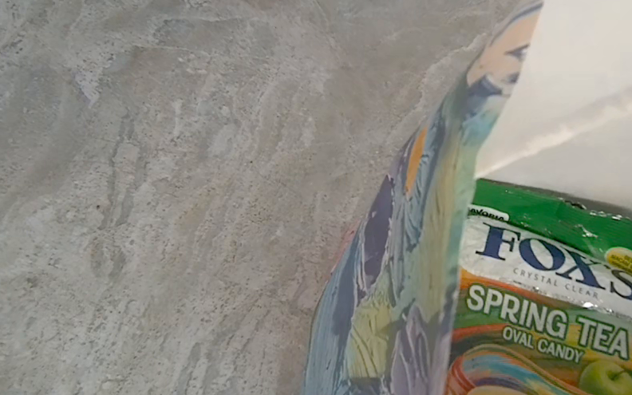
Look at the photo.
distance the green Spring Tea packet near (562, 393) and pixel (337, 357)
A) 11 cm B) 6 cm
A
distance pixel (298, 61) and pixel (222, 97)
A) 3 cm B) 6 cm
B
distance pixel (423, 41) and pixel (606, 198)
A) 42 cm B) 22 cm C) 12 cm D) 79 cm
B
